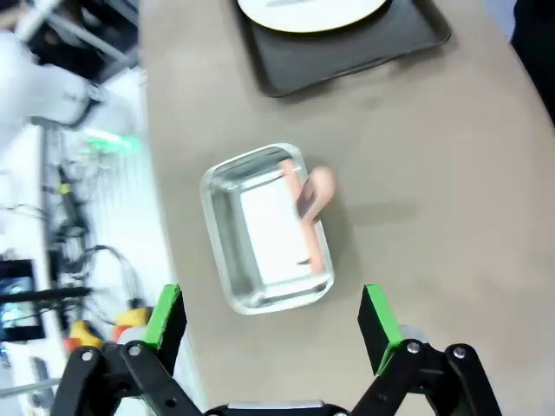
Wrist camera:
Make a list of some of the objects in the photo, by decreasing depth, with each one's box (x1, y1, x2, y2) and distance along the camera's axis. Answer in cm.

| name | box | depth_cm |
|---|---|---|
| black tray | [232, 0, 451, 97] | 42.0 |
| silver metal tray | [200, 143, 334, 315] | 41.9 |

